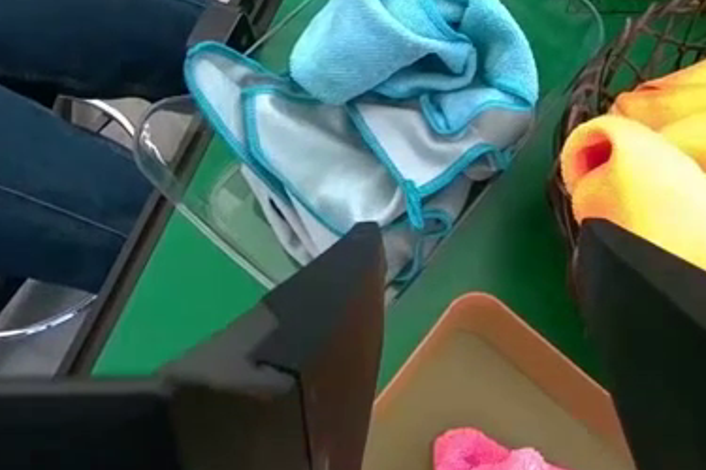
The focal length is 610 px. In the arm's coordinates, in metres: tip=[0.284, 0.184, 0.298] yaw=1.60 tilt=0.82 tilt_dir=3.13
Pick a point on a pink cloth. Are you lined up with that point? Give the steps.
Pink cloth: pixel (479, 467)
Going straight down, the gripper lands at: (415, 398)
Offset right in the picture ≈ 0.036 m
Offset up in the picture ≈ -0.038 m
Picture right, in the arm's axes = (cos(yaw), sin(yaw)) = (cos(1.60), sin(1.60)) = (-0.029, 1.000)
Picture up, in the arm's axes = (-sin(yaw), cos(yaw)) = (-1.000, -0.029)
Move = offset right * picture right + offset up * picture up = 0.036 * (-0.029, 1.000) + (-0.038) * (-1.000, -0.029) = (0.037, 0.037) m
New position = tip + move = (0.284, 0.184) + (0.037, 0.037) = (0.321, 0.221) m
Distance to move = sqrt(0.037^2 + 0.037^2) = 0.052 m
Lined up (within 0.02 m)? 0.052 >= 0.02, so no
